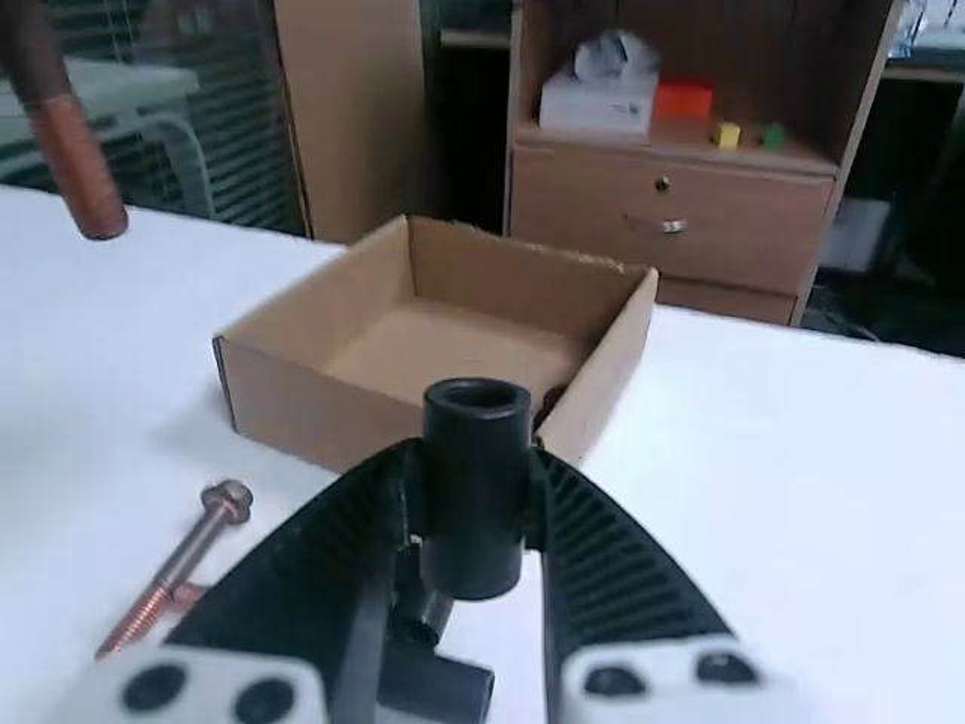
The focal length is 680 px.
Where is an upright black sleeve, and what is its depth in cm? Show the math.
Location: (475, 430)
Opposite edges: (476, 601), (478, 377)
Apparent span = √((478 - 476)² + (601 - 377)²) = 224 px
Real span ≈ 4.2 cm
Distance = focal length × real span / apparent span = 680 × 4.2 / 224 = 12.8 cm
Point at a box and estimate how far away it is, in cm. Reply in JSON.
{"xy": [303, 379], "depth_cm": 27.3}
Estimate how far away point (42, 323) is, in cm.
38.8
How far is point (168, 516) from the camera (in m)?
0.27
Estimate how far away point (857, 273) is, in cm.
204.7
